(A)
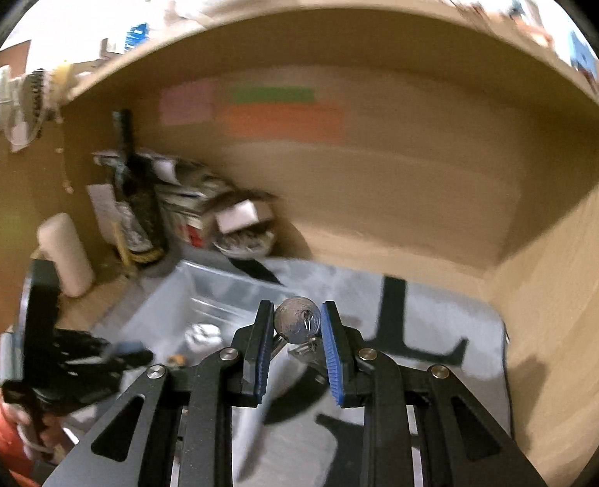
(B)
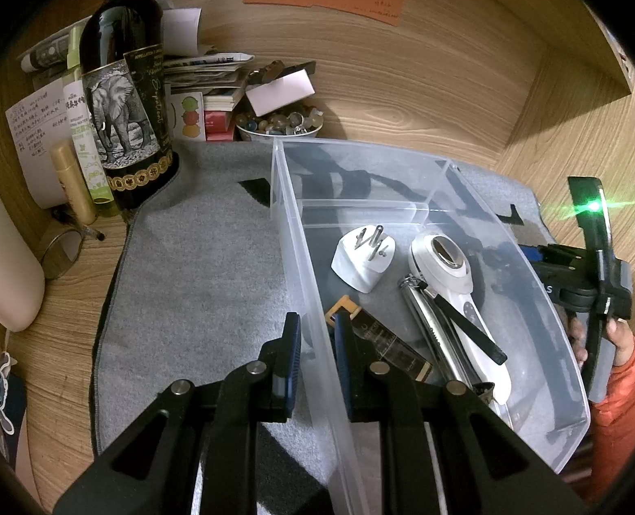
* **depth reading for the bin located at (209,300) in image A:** 30.1 centimeters
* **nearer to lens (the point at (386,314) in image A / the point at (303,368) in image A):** the point at (303,368) in image A
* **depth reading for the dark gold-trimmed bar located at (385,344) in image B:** 14.1 centimeters
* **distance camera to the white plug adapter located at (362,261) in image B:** 15.7 centimeters
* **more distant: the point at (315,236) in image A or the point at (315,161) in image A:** the point at (315,236) in image A
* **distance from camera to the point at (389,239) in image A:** 38.5 centimeters
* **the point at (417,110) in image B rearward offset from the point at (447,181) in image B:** 12.8 centimeters
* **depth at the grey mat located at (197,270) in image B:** 16.8 centimeters
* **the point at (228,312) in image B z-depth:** 15.3 centimeters
